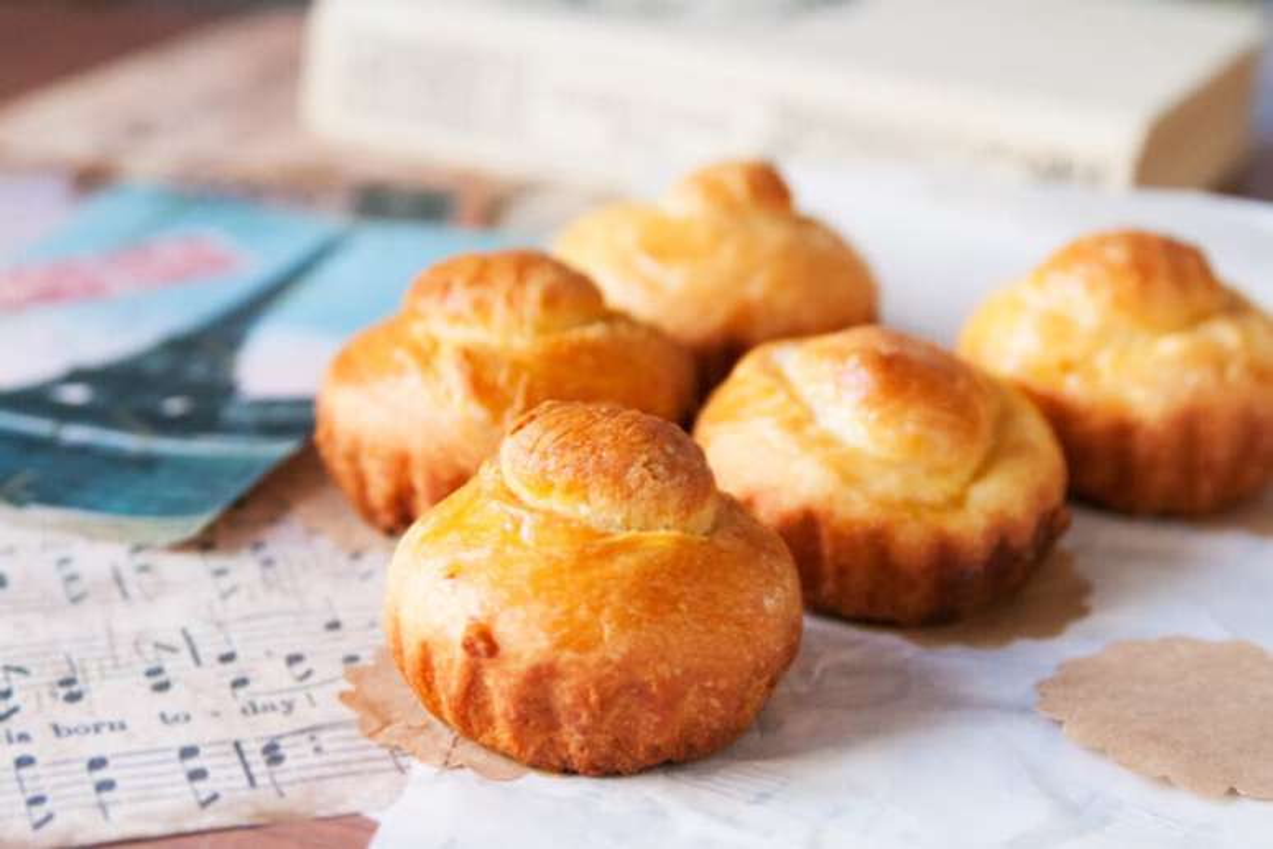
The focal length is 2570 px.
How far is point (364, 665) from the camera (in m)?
0.496
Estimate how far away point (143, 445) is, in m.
0.583
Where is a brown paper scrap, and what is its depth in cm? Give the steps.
Location: (415, 724)
Opposite edges: (346, 678), (510, 780)
Span in pixels = √((510 − 346)² + (780 − 678)²) = 193 px
Physical span ≈ 3.6 cm
Depth = focal length × physical span ÷ span in pixels = 2570 × 3.6 ÷ 193 = 47.9 cm
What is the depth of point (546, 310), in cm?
54.6
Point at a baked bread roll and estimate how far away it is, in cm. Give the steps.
Location: (592, 599)
Opposite edges: (388, 579), (800, 616)
Span in pixels = √((800 − 388)² + (616 − 579)²) = 414 px
Physical span ≈ 7.4 cm
Depth = focal length × physical span ÷ span in pixels = 2570 × 7.4 ÷ 414 = 45.9 cm
